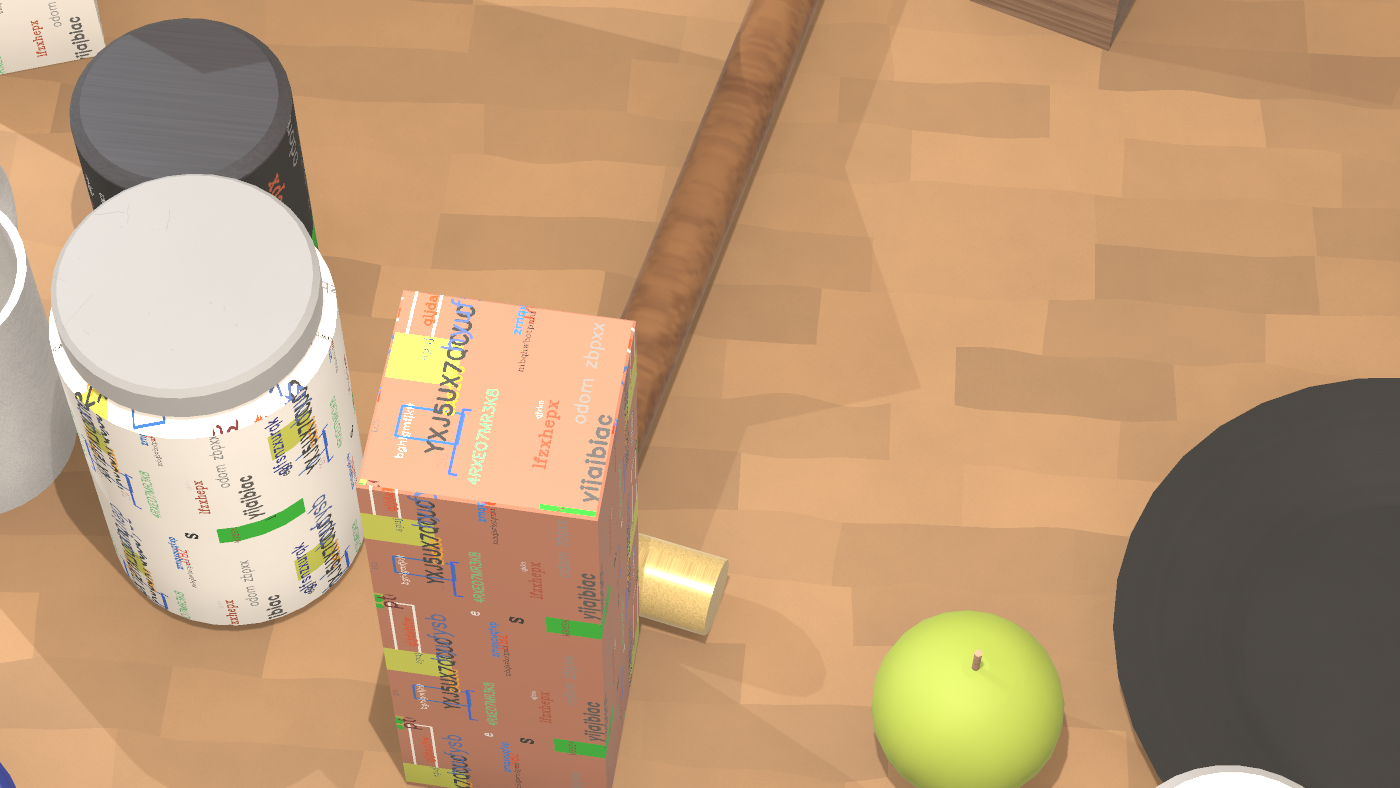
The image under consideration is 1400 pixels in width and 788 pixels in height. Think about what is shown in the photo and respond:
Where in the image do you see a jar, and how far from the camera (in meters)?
(211,396), 0.908 meters

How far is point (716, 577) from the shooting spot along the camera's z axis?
1.015 m

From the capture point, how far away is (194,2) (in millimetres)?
1171

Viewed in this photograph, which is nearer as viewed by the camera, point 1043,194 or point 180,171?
point 180,171

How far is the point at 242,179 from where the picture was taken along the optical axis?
3.283 ft

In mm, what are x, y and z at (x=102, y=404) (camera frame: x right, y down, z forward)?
(-182, 3, 922)

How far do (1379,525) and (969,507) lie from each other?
14.2 centimetres

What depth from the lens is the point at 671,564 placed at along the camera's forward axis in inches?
40.05

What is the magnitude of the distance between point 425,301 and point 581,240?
0.258 metres

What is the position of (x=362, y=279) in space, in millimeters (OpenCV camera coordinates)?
(-123, -42, 1106)

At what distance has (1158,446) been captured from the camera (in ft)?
3.524

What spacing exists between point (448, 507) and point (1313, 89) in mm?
467

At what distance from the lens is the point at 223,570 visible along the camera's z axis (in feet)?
3.255

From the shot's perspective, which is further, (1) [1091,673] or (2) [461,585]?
(1) [1091,673]

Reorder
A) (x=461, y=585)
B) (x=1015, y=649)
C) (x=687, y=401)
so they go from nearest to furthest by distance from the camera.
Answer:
1. (x=461, y=585)
2. (x=1015, y=649)
3. (x=687, y=401)

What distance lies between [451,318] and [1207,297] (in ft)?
1.168

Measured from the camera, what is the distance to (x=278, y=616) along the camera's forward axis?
1.027 m

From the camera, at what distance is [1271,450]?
105.9 centimetres
